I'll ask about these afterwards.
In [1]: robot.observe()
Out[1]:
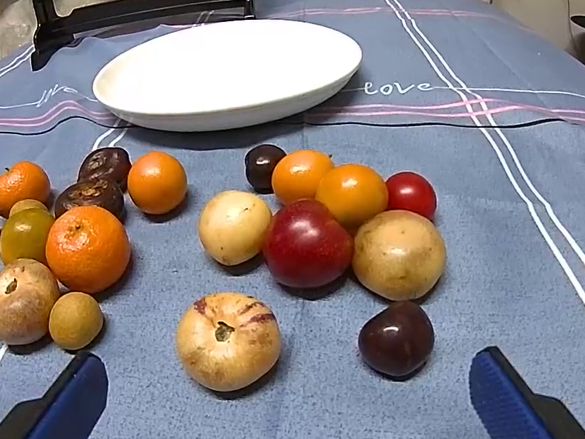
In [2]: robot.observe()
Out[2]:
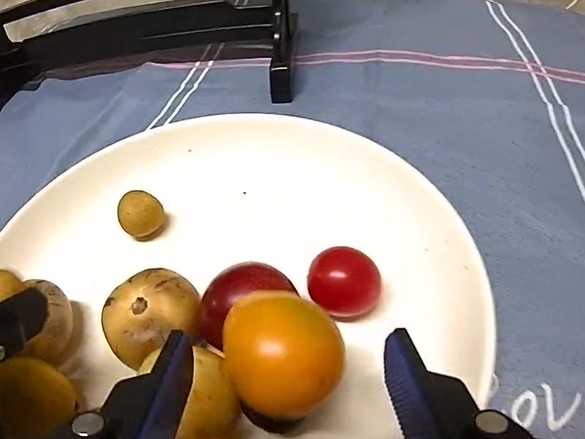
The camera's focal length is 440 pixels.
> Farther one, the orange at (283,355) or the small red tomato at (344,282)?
the small red tomato
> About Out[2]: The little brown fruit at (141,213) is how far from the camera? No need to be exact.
about 23 cm
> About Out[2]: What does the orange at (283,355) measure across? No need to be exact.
about 4 cm
